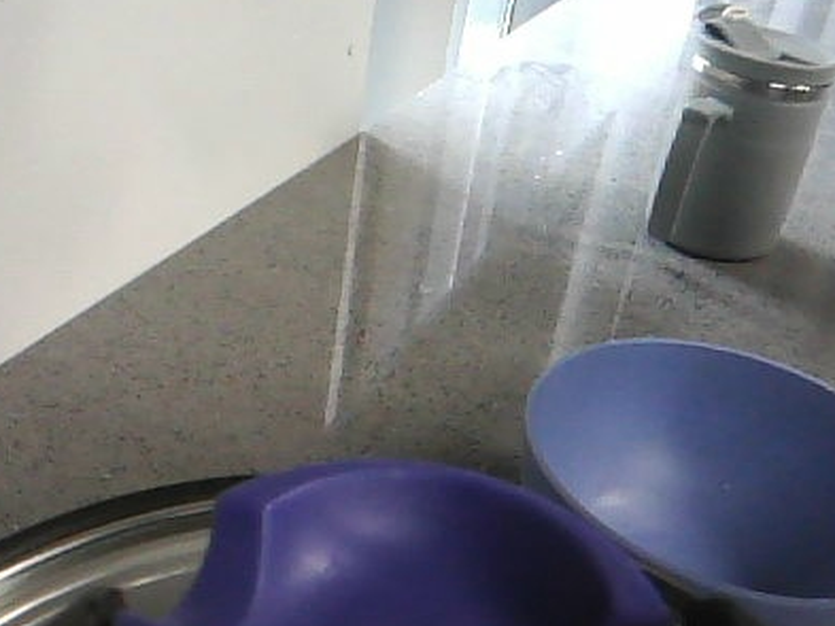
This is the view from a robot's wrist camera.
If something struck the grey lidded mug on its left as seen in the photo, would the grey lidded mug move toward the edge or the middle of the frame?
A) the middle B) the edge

B

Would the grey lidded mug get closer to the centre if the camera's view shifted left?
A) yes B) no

B

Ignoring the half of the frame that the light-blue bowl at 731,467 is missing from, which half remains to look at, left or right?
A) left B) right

B

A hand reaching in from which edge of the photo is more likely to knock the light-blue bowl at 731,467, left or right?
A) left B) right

B

